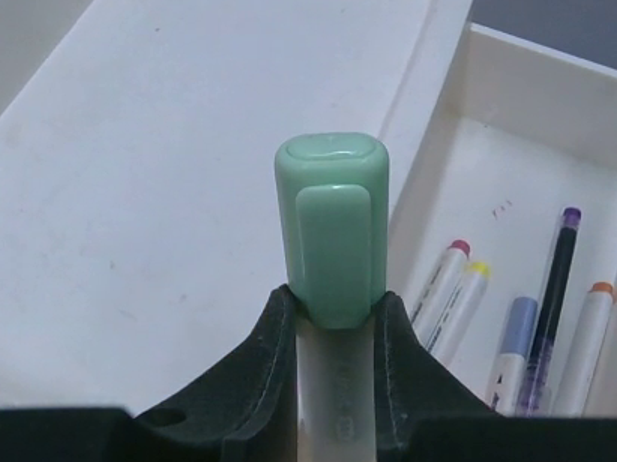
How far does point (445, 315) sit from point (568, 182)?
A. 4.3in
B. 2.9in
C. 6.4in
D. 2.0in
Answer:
A. 4.3in
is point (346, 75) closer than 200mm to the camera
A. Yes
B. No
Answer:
B. No
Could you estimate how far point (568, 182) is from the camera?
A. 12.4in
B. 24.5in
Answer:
A. 12.4in
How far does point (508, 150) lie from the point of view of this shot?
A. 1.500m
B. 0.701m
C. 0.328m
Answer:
C. 0.328m
